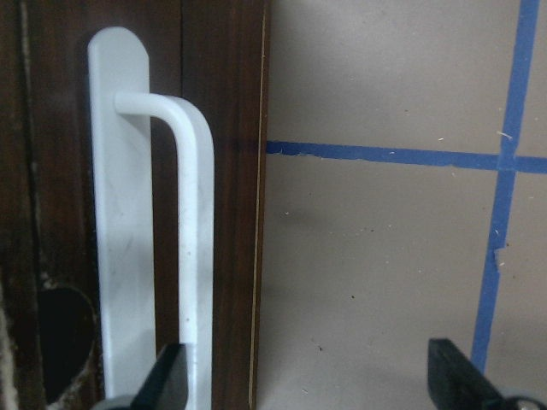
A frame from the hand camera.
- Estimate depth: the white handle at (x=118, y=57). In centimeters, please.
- About 13.2 cm
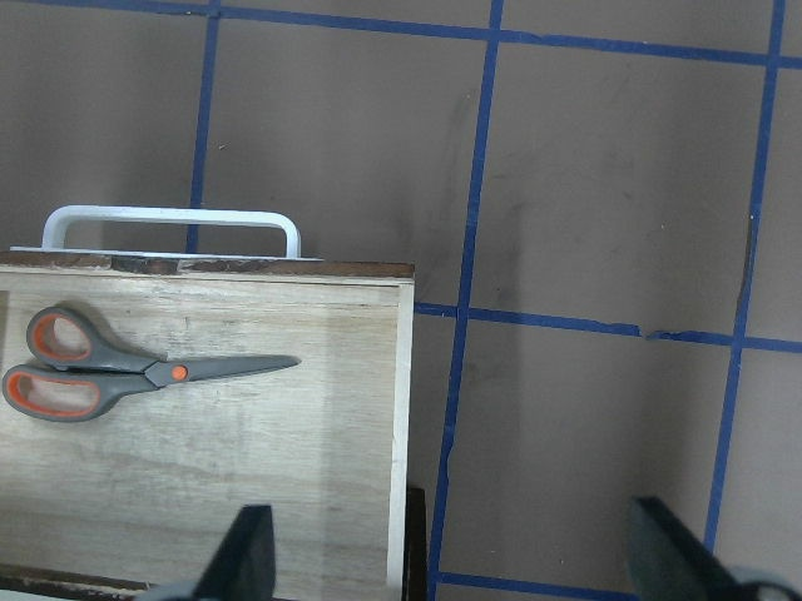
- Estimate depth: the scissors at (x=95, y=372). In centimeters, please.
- About 40.0 cm
